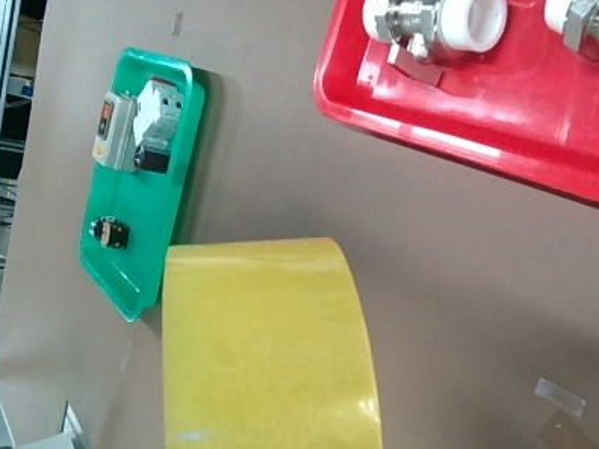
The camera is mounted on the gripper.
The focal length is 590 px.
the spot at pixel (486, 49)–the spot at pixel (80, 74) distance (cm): 90.1
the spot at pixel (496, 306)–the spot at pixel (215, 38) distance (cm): 48.8
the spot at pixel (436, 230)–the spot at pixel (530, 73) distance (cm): 12.0
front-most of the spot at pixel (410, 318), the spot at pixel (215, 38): spot at pixel (410, 318)
